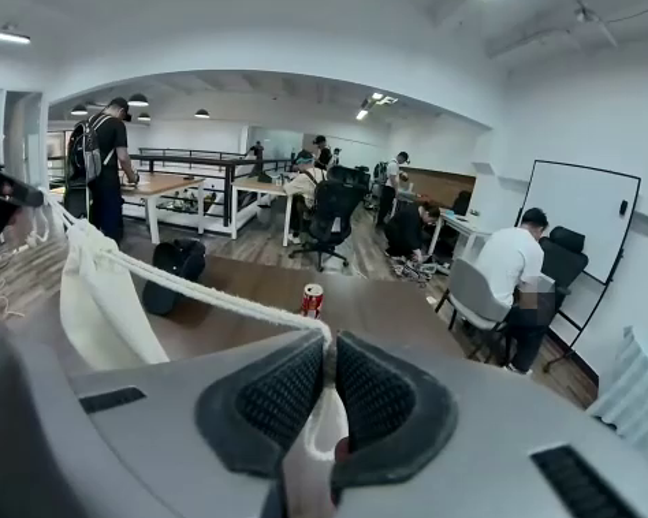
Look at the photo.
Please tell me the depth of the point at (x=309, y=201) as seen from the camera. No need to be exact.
The point at (x=309, y=201) sits about 221cm away.
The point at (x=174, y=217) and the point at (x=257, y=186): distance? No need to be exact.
Straight line: 145cm.
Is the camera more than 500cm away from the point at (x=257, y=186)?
nope
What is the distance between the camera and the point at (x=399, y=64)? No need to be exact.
Maybe 168cm.
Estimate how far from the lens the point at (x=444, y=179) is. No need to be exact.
Approximately 362cm.
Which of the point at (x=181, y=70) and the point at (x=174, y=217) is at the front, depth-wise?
The nearer one is the point at (x=181, y=70).
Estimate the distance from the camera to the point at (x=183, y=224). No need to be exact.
Its depth is about 254cm.
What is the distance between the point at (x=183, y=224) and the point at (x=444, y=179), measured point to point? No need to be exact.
Somewhere around 472cm.
